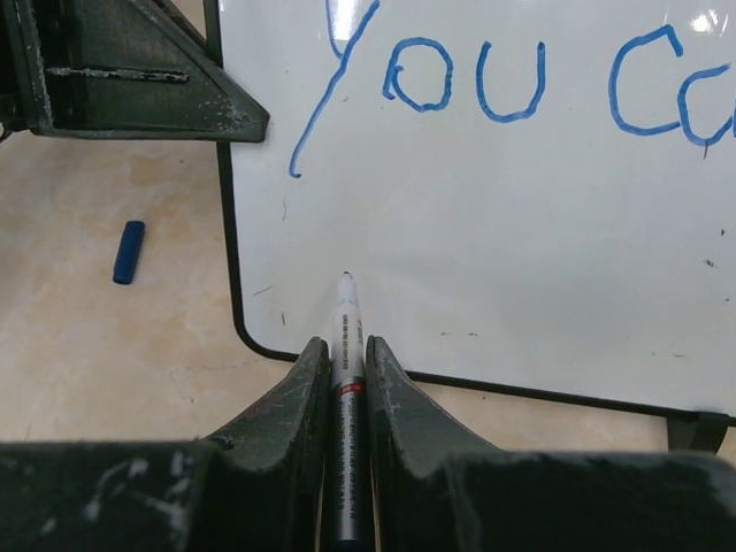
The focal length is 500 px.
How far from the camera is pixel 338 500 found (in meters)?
0.09

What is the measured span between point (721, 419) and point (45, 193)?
433 mm

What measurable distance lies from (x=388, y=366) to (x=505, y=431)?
0.18 metres

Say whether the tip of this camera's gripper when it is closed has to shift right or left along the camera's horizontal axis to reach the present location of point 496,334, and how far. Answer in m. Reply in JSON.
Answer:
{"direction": "right", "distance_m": 0.067}

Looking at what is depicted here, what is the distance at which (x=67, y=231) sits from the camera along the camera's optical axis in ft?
1.09

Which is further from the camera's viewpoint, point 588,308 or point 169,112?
point 588,308

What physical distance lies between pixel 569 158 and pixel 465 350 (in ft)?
0.35

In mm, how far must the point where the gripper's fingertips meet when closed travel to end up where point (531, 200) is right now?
105

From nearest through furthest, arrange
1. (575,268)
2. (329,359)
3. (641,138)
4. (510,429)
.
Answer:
1. (329,359)
2. (641,138)
3. (575,268)
4. (510,429)

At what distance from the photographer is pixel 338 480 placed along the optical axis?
92 millimetres

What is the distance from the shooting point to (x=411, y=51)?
184 mm

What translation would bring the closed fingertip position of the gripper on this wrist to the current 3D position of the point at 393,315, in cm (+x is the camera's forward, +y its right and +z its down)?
(9.7, 1.8, -0.2)

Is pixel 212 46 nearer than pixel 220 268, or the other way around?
pixel 212 46

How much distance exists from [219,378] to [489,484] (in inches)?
10.78

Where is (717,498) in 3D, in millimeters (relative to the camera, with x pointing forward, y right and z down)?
(32, 23, 15)

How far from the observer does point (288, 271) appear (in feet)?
0.80

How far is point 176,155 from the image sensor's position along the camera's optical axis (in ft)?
1.16

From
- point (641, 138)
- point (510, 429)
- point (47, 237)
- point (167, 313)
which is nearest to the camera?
point (641, 138)

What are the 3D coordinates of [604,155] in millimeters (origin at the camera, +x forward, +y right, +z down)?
(190, 90, -46)

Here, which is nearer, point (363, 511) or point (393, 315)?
point (363, 511)

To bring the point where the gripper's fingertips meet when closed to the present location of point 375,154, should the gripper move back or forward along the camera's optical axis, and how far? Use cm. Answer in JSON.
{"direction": "forward", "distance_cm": 5.7}

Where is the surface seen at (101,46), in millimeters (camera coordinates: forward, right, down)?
(183, -99, -85)

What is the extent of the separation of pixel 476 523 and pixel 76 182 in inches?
15.41

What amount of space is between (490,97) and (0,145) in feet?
1.22

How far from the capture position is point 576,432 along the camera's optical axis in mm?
265

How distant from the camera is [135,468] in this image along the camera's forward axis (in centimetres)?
3.3

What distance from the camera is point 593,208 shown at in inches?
7.95
